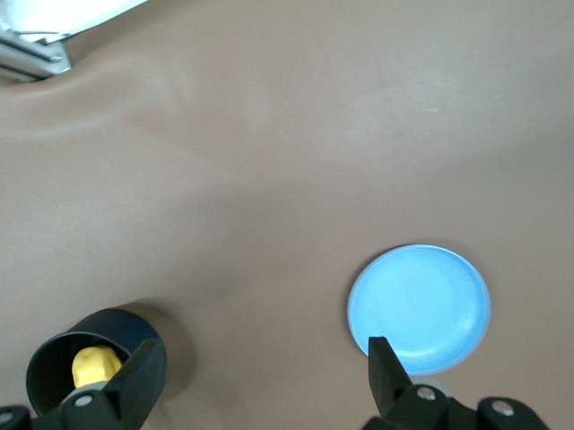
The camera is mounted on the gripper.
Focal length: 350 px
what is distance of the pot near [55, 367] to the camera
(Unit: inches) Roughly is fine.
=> 20in
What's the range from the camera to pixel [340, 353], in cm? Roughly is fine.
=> 54cm
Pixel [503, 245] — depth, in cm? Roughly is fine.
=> 50cm
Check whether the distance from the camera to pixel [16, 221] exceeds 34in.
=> no
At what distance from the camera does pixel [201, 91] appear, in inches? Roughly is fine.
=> 19in
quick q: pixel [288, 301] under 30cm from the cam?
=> no
